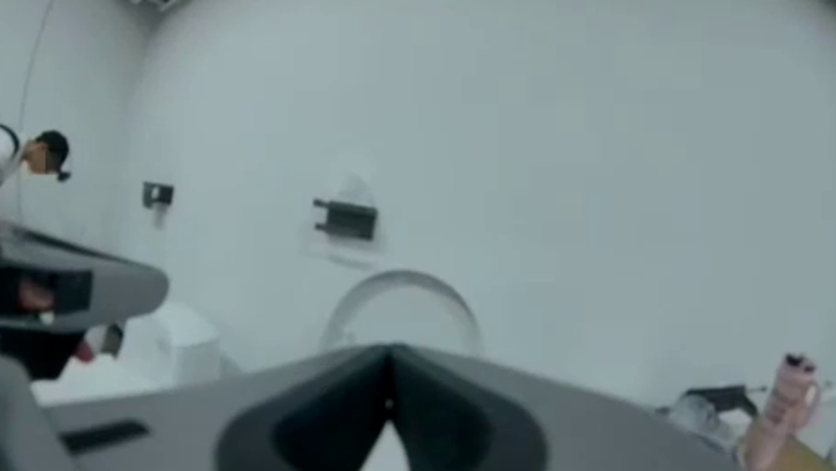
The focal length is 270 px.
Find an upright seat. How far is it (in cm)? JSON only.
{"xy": [408, 306], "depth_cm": 56.9}
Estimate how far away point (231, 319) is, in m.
0.967
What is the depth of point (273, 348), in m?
0.883
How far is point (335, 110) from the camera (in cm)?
90.3
